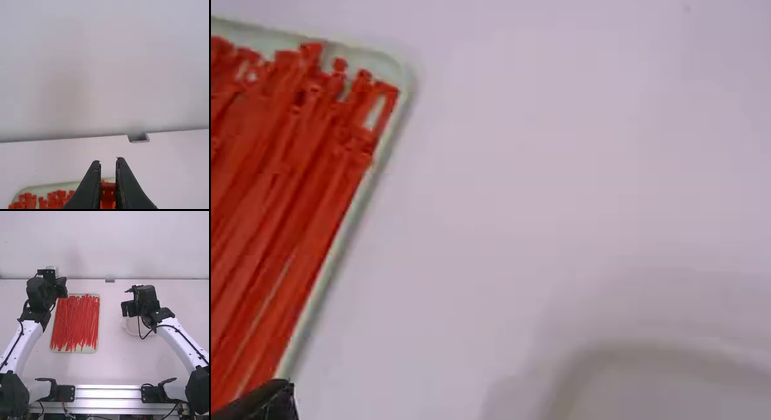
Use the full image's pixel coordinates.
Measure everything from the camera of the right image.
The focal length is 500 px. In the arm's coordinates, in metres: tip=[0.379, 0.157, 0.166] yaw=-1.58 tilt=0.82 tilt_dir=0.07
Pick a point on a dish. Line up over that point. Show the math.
Dish: at (678, 419)
Where the gripper would land: (573, 410)
Gap right in the image ≈ 0.056 m
Gap up in the image ≈ -0.004 m
Image right, in the arm's axes = (cos(yaw), sin(yaw)) = (cos(-1.58), sin(-1.58)) = (-0.009, -1.000)
Image up, in the arm's axes = (-sin(yaw), cos(yaw)) = (1.000, -0.009)
Move = gap right × image right + gap up × image up = 0.056 × (-0.009, -1.000) + (-0.004) × (1.000, -0.009) = (-0.005, -0.056) m
Goal = tip + move = (0.379, 0.157) + (-0.005, -0.056) = (0.374, 0.101) m
Length of the move = √((-0.005)² + (-0.056)²) = 0.056 m
Already lined up (within 0.02 m)? 0.056 ≥ 0.02, so no
